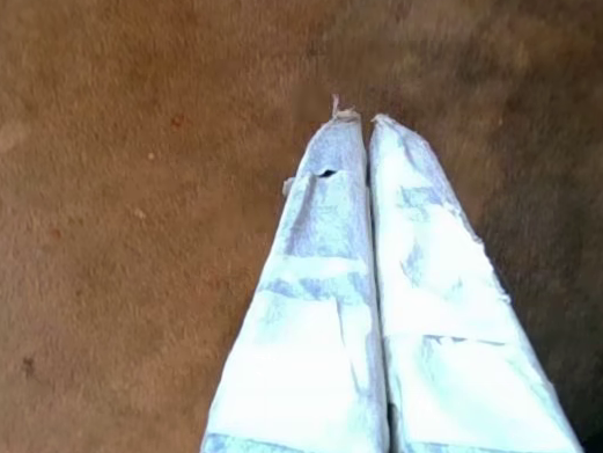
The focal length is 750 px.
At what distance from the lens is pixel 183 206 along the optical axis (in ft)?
1.783

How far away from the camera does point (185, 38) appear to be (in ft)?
1.706

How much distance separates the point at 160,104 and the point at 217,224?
3.73 inches

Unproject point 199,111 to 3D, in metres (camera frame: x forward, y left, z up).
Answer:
(0.530, 0.073, 0.082)

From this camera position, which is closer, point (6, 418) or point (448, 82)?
point (448, 82)

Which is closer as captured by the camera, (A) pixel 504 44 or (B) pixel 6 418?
(A) pixel 504 44

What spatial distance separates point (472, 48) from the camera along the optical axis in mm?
518

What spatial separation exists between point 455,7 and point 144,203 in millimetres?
261

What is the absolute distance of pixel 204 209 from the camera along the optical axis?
544mm

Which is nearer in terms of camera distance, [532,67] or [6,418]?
[532,67]

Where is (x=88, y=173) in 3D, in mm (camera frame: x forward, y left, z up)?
(540, 154, 39)

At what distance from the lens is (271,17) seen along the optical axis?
1.694 ft

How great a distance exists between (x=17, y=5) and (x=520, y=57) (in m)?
0.355

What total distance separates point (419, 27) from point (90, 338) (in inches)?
13.02

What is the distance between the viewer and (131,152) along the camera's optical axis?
0.536m

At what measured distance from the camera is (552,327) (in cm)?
55.6

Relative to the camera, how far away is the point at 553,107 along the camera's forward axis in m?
0.525

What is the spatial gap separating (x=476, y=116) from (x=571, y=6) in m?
0.099

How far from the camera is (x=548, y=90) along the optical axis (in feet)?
1.716

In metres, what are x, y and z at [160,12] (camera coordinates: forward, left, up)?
(0.517, 0.099, 0.150)

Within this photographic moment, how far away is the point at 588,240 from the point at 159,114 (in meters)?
0.321
